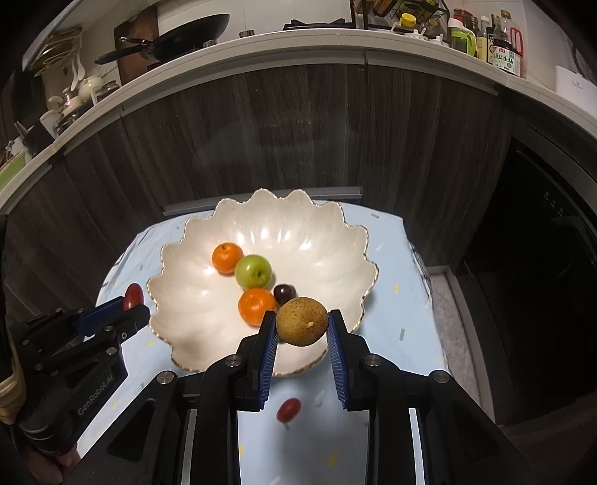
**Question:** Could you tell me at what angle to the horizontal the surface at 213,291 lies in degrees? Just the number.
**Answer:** 4

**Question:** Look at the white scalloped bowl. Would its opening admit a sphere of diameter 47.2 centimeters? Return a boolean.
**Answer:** false

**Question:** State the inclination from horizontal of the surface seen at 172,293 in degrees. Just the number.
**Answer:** 57

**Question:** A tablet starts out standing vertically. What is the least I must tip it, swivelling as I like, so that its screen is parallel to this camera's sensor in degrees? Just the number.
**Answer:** 46

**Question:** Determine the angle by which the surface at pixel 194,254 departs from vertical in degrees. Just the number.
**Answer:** 37

